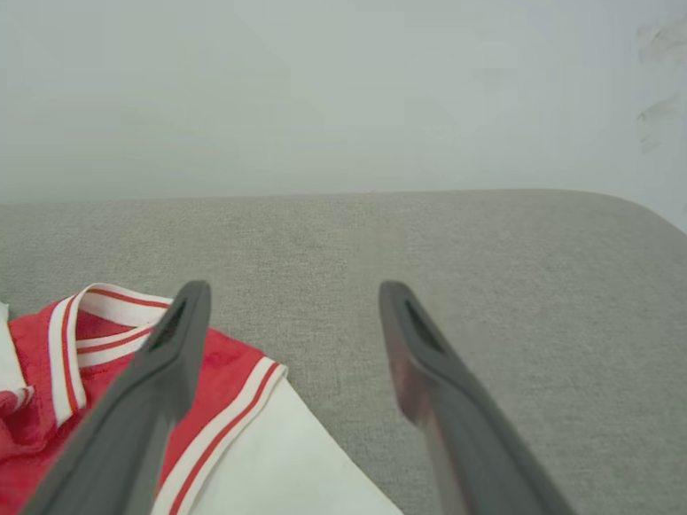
Check if the surface at 45,289 is closer to camera than the surface at 540,80. Answer yes or no. Yes
In this picture, how far from the camera is the surface at 667,178? 0.635 m
Compute the depth of the surface at 489,64 in camera coordinates. 0.526 m
